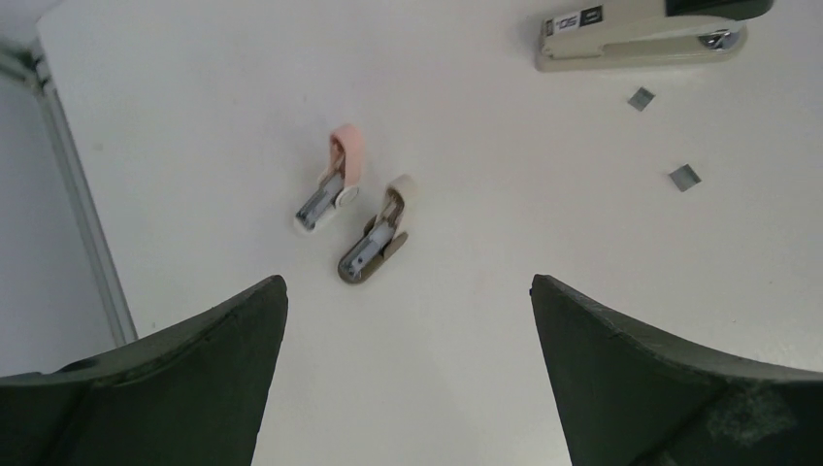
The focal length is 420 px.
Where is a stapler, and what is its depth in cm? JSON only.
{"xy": [624, 33], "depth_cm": 29.9}
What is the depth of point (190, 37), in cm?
41.7
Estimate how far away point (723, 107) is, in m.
0.316
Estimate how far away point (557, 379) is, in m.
0.125
